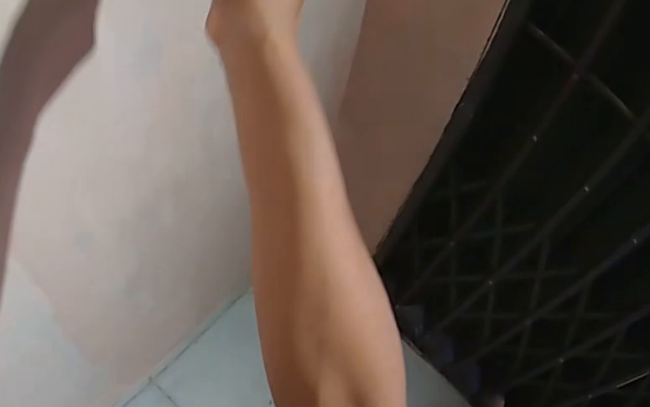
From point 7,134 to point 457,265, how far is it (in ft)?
3.42

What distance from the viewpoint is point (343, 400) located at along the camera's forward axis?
11.92 inches

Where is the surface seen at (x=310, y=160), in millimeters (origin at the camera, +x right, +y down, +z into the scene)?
(-8, -25, 306)

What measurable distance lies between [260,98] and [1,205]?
1.029 feet

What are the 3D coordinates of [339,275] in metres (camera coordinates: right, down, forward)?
(0.009, 0.042, 0.308)

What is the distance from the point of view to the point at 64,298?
649 mm

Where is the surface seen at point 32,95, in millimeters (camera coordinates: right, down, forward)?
(-248, -106, 402)

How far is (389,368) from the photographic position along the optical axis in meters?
0.31

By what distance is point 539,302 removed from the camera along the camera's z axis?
107.7 cm

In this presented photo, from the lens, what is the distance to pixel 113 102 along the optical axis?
0.51 m

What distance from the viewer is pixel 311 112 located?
1.013 feet

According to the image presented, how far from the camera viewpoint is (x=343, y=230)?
1.032 feet

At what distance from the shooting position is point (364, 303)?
311mm

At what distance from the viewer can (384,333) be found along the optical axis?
1.035 ft
